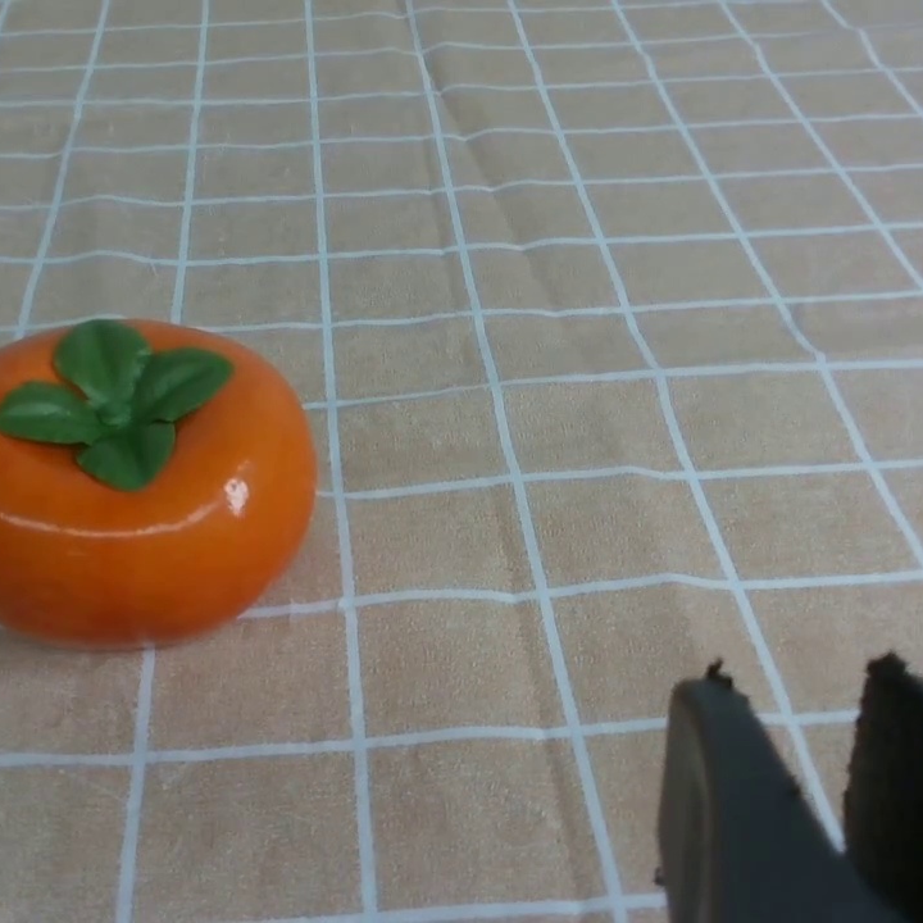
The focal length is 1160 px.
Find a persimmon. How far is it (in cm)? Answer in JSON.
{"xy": [114, 494], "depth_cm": 24.3}
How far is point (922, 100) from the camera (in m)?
0.467
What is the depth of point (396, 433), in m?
0.331
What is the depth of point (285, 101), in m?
0.485
